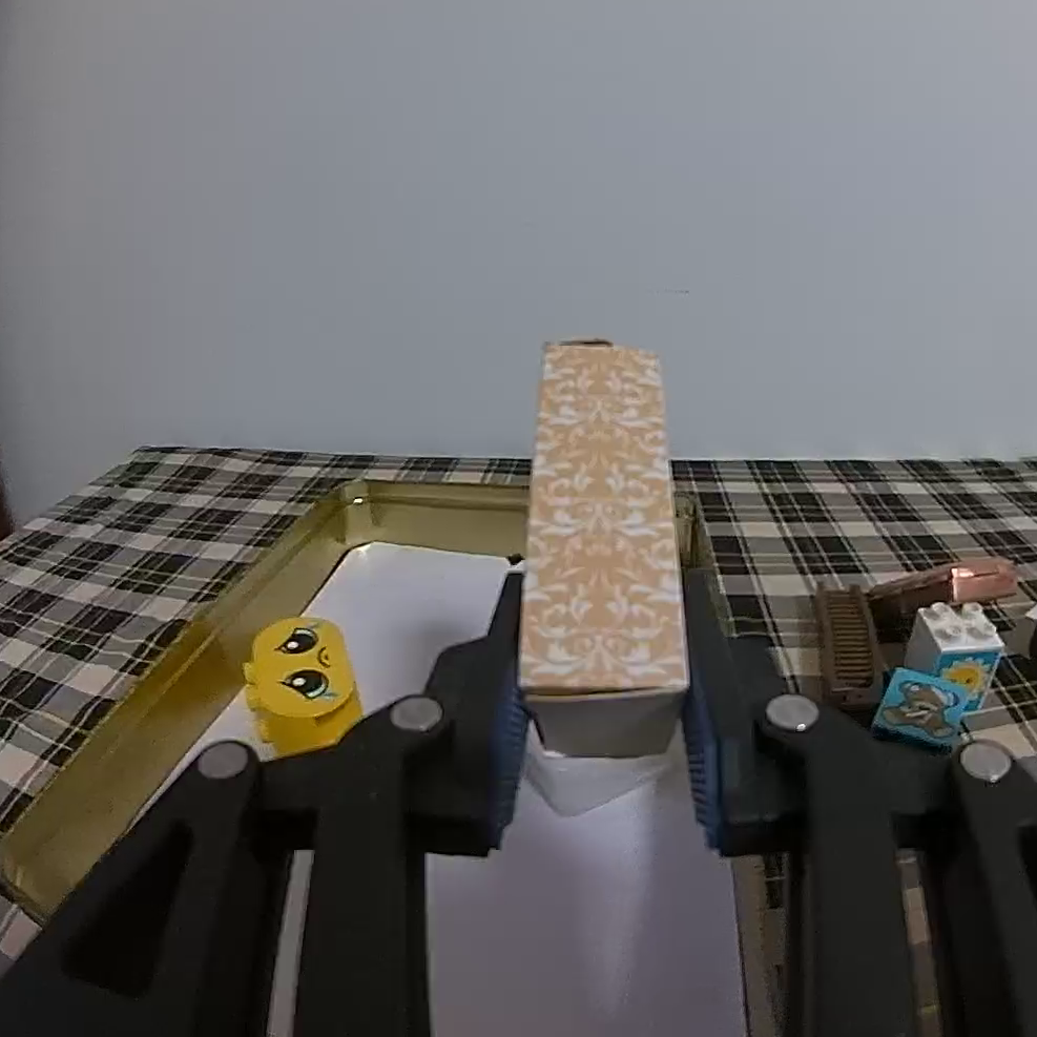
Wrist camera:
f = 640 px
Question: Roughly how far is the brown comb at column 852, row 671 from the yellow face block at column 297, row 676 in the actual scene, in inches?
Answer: 8.4 inches

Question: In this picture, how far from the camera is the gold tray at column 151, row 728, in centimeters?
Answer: 15.9 centimeters

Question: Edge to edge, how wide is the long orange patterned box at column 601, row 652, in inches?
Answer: 0.9 inches

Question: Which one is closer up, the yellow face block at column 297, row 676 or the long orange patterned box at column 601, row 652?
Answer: the long orange patterned box

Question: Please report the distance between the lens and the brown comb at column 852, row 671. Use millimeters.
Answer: 237 millimeters

